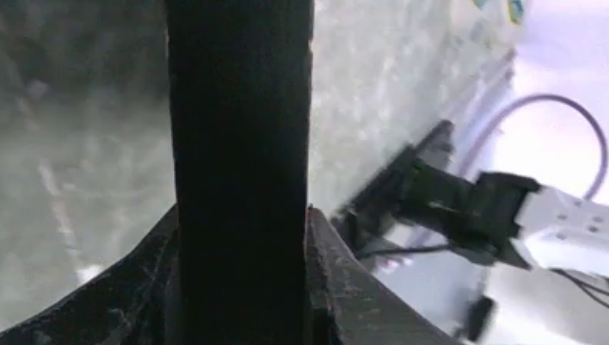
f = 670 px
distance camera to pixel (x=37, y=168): 13.2 in
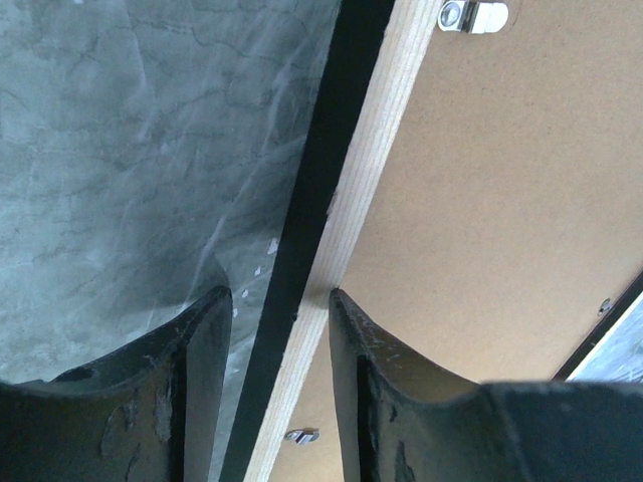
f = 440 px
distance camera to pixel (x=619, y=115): 7.8 in
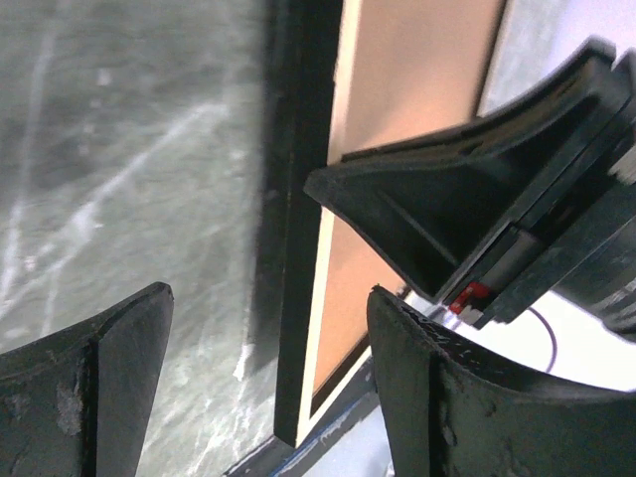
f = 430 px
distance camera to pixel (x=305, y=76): 7.9 in
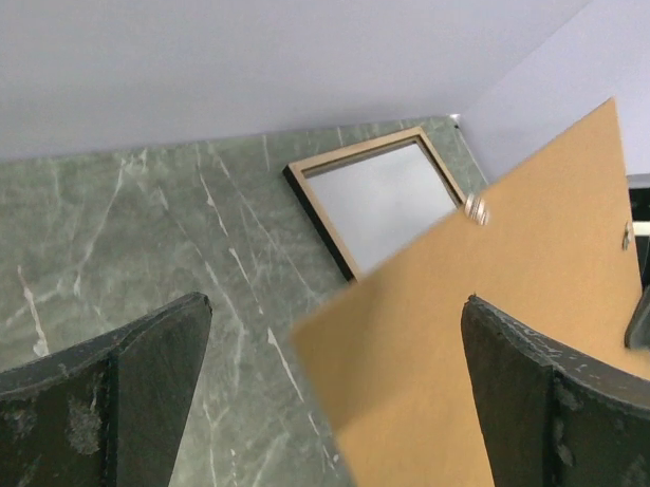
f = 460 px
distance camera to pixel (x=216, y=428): 19.5 in
